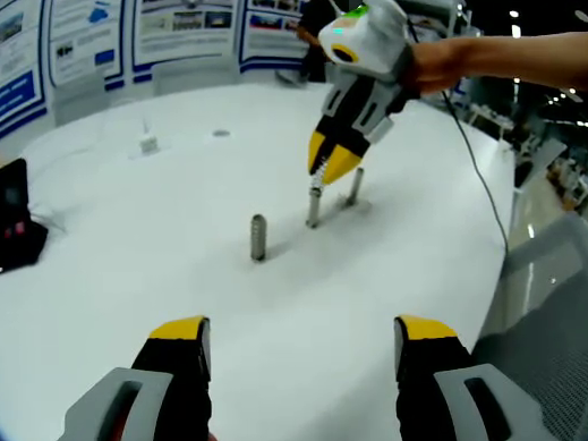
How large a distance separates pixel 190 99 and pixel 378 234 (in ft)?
2.69

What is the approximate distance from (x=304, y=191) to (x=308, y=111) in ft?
1.54

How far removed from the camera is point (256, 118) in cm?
61.5

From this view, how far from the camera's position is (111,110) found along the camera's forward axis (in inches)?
26.33

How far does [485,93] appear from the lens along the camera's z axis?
142.88 inches

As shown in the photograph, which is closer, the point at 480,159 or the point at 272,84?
the point at 480,159

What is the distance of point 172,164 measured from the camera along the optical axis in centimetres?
38.9

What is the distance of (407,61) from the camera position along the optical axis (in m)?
0.18

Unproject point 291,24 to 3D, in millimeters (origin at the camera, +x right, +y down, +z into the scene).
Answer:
(-35, -2045, 1908)

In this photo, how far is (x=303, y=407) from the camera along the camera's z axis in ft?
0.49

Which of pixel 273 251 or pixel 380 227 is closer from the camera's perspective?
pixel 273 251

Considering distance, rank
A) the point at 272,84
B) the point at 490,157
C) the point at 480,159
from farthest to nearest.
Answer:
the point at 272,84
the point at 490,157
the point at 480,159

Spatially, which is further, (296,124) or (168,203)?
(296,124)

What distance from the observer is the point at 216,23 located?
4.943ft

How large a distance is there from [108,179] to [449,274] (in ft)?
1.85

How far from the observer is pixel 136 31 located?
1130 mm

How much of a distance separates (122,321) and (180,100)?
835 mm

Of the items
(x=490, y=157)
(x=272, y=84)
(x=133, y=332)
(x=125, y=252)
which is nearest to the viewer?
(x=133, y=332)

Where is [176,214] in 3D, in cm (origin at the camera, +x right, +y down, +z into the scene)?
(-15.8, -0.6, 29.6)

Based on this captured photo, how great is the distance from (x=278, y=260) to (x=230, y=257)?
0.173 ft

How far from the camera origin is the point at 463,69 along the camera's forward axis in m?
0.18

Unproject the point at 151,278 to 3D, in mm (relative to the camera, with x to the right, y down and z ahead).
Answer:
(-152, 63, 220)

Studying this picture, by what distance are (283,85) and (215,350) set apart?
1.18 m
